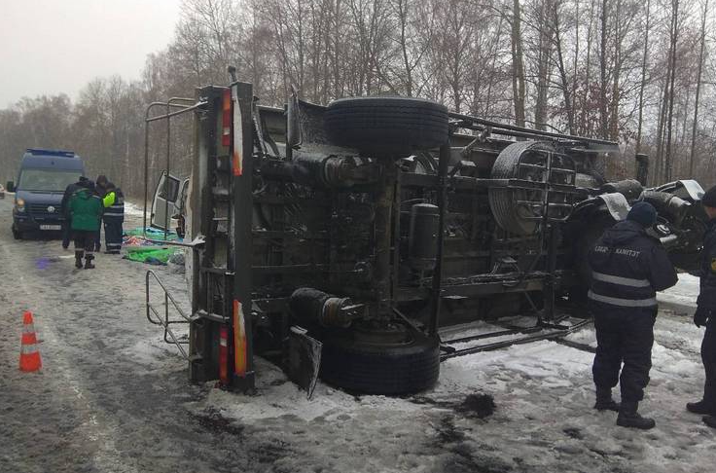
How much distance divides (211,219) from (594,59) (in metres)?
18.3

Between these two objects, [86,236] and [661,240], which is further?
[86,236]

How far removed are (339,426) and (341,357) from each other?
0.75m

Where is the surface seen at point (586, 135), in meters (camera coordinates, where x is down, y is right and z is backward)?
(-2.93, 6.63, -17.14)

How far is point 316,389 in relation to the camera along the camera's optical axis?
4.78 metres

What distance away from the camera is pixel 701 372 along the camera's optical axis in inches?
222

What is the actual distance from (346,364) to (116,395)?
1846 mm

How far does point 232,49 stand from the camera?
32283 mm

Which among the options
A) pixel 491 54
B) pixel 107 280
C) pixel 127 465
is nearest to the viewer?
pixel 127 465

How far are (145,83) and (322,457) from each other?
61.8m

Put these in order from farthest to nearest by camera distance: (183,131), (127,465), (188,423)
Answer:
(183,131) > (188,423) > (127,465)

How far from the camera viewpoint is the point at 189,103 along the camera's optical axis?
17.3 feet

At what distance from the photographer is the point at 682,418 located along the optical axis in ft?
14.7

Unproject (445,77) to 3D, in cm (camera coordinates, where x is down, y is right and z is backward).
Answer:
(-570, 312, -2116)

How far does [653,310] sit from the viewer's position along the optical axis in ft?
14.3

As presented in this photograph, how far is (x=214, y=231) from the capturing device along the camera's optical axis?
4.83 metres

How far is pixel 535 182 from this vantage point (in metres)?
6.62

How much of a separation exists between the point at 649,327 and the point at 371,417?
215cm

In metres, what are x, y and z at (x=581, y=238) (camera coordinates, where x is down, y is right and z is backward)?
(0.03, 2.90, -7.65)

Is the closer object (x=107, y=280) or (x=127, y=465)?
(x=127, y=465)

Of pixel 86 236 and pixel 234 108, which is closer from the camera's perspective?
pixel 234 108

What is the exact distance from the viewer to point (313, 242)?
5.29 meters

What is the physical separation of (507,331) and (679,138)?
124ft
